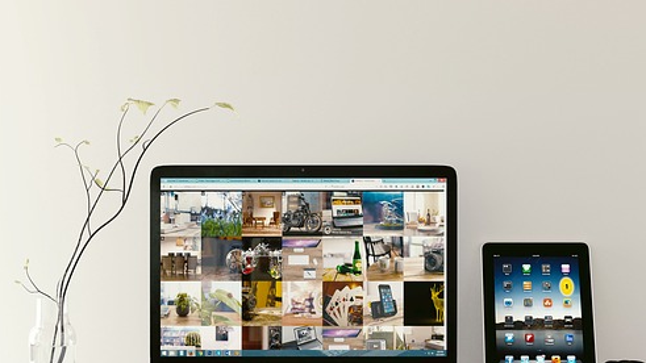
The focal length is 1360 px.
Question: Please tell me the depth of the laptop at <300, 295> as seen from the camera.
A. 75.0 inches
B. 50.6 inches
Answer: A. 75.0 inches

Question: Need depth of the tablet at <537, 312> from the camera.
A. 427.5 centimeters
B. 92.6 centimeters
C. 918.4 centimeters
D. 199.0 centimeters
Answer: D. 199.0 centimeters

